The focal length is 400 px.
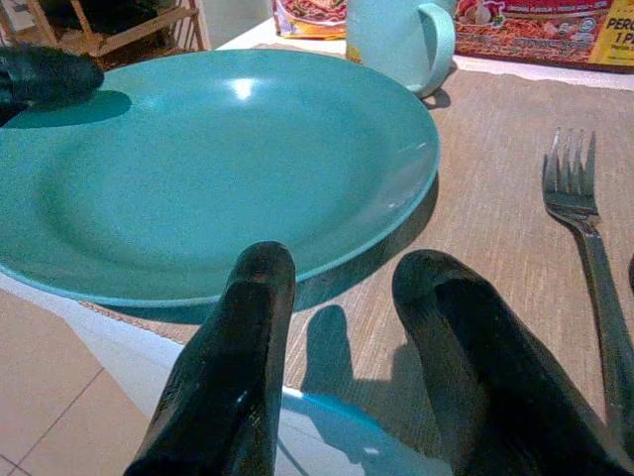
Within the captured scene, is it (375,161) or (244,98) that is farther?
(244,98)

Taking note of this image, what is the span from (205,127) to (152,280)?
139 mm

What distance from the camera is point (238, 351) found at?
0.064 metres

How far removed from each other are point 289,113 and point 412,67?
93mm

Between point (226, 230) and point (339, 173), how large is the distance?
6.9 centimetres

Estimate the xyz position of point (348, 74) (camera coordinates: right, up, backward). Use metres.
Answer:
(0.020, 0.101, -0.259)

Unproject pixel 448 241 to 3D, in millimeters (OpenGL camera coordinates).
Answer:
(60, -4, -182)

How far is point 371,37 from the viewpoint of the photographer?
27.2 centimetres

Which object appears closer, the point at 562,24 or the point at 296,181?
the point at 296,181

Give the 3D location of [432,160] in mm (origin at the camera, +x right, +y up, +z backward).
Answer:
(51, 32, -178)

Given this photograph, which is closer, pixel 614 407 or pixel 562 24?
pixel 614 407

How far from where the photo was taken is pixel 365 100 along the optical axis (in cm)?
24.5

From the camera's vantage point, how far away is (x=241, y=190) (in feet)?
0.679

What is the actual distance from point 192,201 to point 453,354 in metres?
0.161

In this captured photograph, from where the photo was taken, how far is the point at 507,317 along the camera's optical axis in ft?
0.232

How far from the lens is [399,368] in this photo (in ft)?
0.449

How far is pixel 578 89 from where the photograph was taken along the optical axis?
306 mm

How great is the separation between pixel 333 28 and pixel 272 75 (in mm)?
170

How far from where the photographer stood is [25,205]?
0.180 m

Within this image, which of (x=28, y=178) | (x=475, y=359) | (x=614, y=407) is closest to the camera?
(x=475, y=359)

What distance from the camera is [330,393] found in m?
0.132

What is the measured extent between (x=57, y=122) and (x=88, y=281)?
13.6cm

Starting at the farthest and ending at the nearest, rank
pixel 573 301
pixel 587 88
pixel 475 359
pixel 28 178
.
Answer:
pixel 587 88 > pixel 28 178 > pixel 573 301 > pixel 475 359
